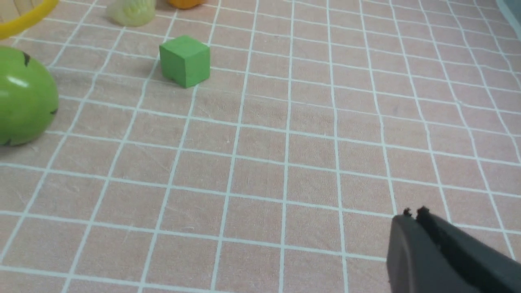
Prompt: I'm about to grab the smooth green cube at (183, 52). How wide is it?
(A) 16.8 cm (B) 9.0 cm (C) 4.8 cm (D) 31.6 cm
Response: C

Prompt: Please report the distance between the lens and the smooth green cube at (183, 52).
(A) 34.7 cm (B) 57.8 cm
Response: A

